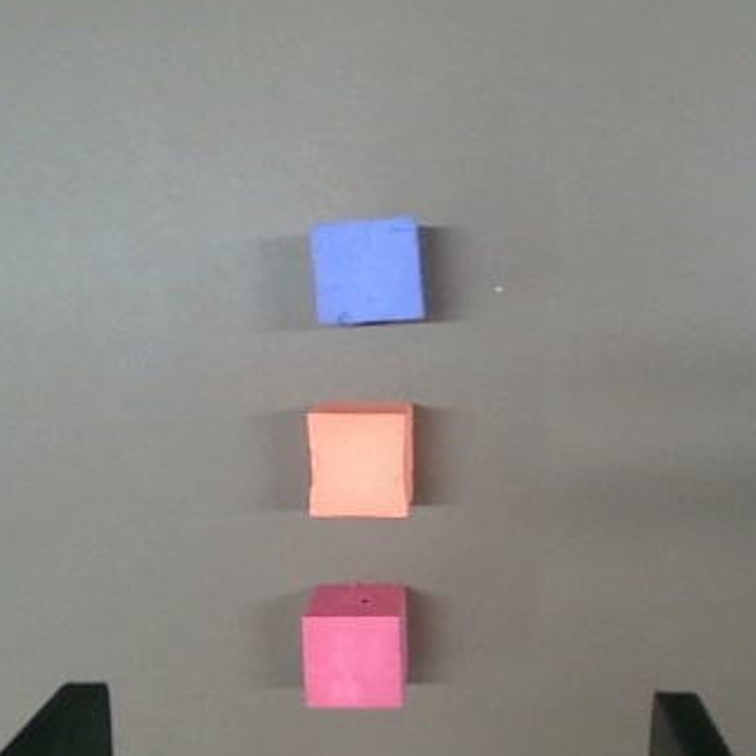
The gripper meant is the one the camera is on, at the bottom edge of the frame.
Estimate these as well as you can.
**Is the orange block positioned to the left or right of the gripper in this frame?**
left

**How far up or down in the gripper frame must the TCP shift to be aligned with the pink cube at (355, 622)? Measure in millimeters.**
109 millimetres down

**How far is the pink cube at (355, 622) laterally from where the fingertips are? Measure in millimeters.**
42 millimetres left

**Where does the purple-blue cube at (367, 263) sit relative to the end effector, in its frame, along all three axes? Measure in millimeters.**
32 millimetres left, 107 millimetres up, 378 millimetres forward

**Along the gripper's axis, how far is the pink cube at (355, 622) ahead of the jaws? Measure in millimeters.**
386 millimetres

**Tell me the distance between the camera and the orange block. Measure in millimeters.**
540 millimetres

